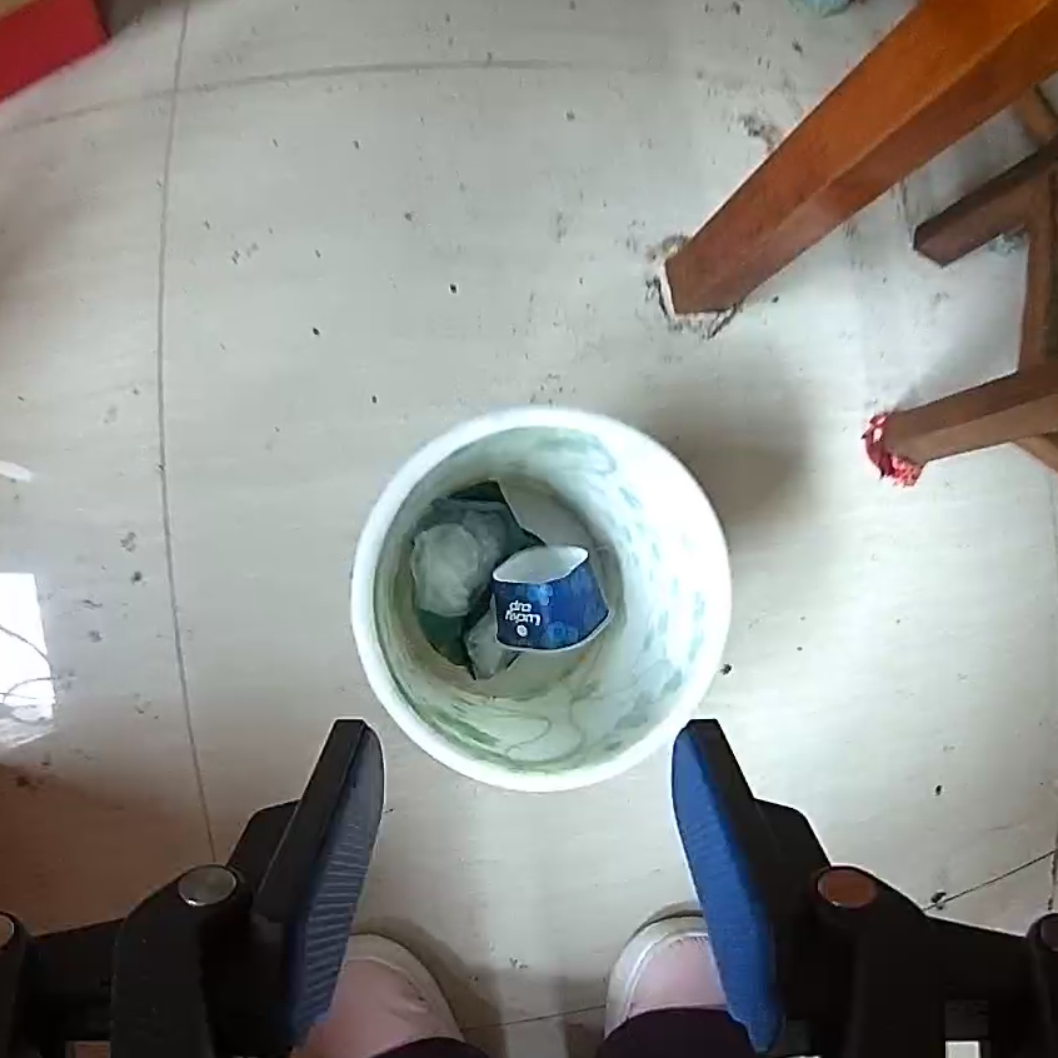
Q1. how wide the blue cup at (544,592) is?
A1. 6.7 cm

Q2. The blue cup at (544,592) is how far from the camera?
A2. 46.0 cm

